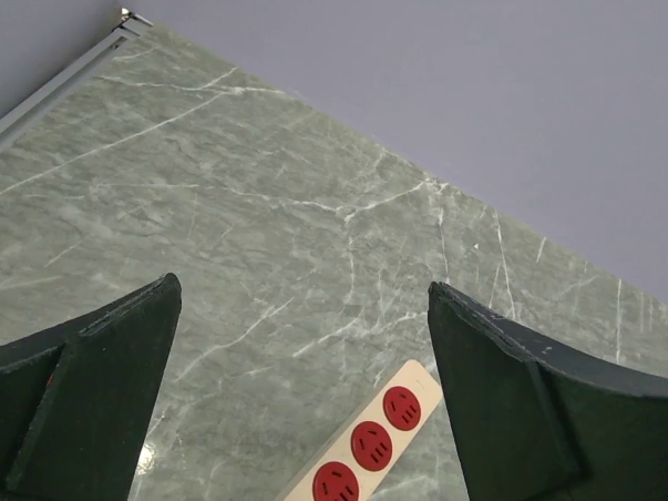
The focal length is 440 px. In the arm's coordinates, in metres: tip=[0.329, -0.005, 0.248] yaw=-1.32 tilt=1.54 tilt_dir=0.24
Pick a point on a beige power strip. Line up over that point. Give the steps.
Beige power strip: pixel (347, 470)
Spot straight below the gripper: (180, 435)
Offset right in the picture ≈ 0.121 m
Offset up in the picture ≈ -0.018 m
Picture right, in the arm's axes = (cos(yaw), sin(yaw)) = (cos(-1.32), sin(-1.32)) = (0.248, -0.969)
Picture up, in the arm's axes = (-sin(yaw), cos(yaw)) = (0.969, 0.248)
Move = offset right * picture right + offset up * picture up = 0.121 * (0.248, -0.969) + (-0.018) * (0.969, 0.248) = (0.013, -0.122) m
Target = tip + move = (0.329, -0.005) + (0.013, -0.122) = (0.342, -0.127) m
Distance to move = sqrt(0.013^2 + (-0.122)^2) = 0.123 m
Lined up already (within 0.02 m)? 0.123 >= 0.02, so no
